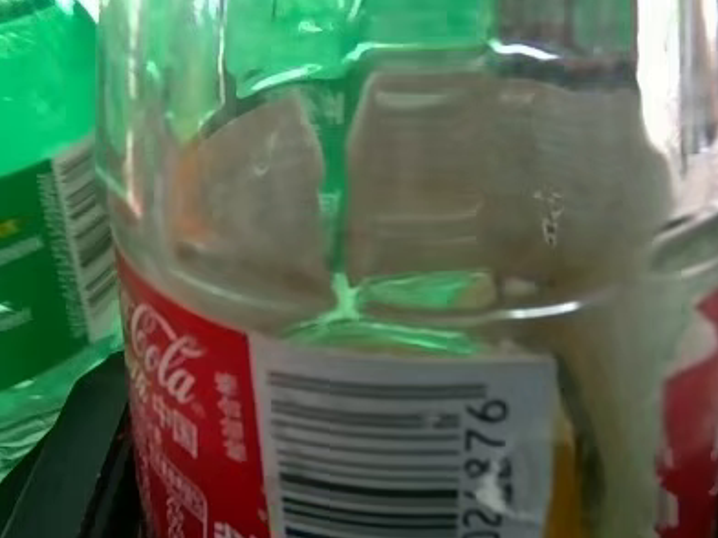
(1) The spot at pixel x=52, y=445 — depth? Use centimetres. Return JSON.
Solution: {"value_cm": 6.6}
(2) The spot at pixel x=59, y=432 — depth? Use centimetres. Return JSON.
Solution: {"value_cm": 6.8}
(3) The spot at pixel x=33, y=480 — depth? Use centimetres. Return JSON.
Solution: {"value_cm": 6.3}
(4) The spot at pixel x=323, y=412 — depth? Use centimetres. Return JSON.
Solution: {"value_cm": 5.3}
